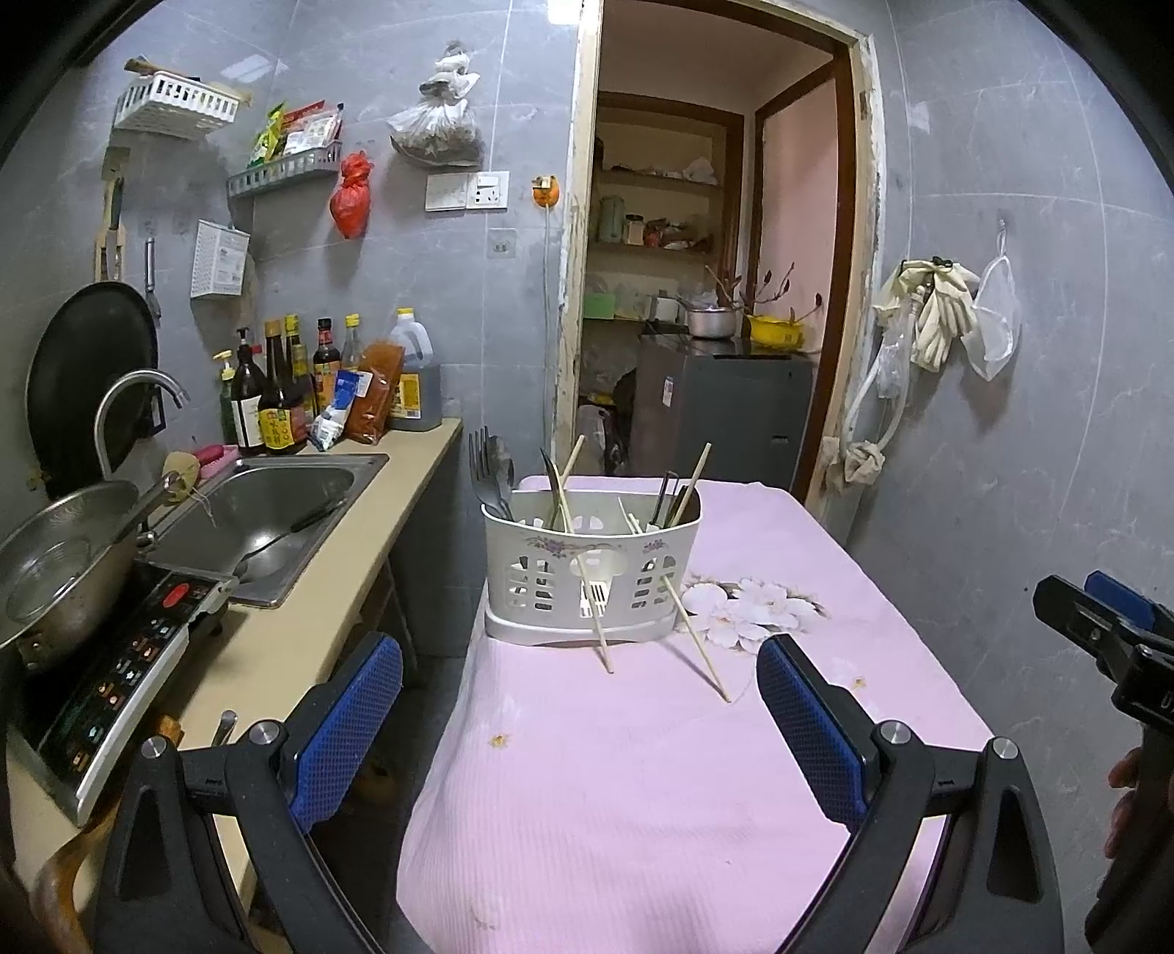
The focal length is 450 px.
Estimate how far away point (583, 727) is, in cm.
32.8
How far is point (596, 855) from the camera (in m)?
0.229
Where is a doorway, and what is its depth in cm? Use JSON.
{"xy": [752, 249], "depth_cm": 174.9}
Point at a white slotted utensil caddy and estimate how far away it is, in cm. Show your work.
Position in the image: (540, 604)
Edge pixels: (488, 568), (686, 563)
Size in pixels = √((686 - 488)² + (568 - 563)²) = 198 px
Physical size ≈ 17.4 cm
Distance from the camera = focal length · physical size / size in pixels = 450 · 17.4 / 198 = 39.5 cm
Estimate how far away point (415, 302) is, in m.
0.842
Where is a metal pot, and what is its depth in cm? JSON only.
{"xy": [706, 323], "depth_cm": 154.5}
